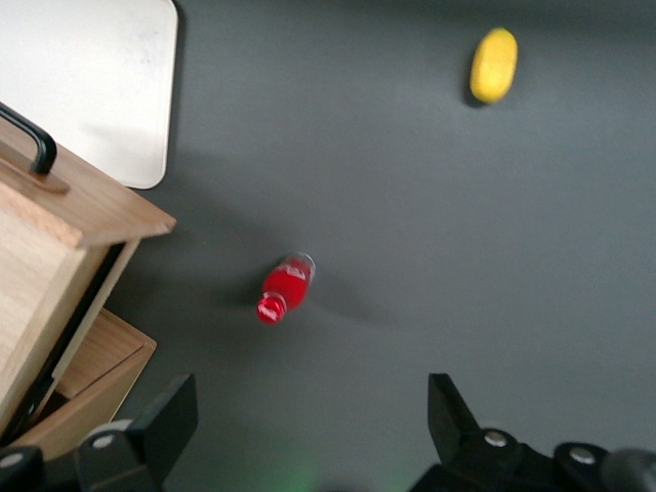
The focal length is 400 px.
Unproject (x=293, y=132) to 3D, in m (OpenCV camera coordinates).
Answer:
(-0.056, -0.164, 0.568)

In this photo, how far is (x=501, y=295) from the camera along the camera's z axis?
0.595 metres

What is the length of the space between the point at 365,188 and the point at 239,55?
0.845 feet

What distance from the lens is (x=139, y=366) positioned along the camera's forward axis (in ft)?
1.982

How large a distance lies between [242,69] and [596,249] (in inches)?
22.65

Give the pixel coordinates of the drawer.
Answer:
(51,247)

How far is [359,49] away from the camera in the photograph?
0.544m

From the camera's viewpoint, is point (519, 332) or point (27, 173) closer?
point (27, 173)

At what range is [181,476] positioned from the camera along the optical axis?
0.679 meters

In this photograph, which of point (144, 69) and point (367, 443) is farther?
point (367, 443)

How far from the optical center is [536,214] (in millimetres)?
571

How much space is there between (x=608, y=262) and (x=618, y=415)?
0.825 ft

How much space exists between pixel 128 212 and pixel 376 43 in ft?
1.292

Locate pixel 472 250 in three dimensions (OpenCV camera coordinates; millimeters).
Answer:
(207, 6, 585)

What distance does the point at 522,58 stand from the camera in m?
0.535

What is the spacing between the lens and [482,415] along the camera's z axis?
630mm

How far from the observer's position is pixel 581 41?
528mm

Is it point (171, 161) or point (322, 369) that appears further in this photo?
point (322, 369)

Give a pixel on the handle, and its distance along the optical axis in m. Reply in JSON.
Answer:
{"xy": [45, 151], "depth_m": 0.314}
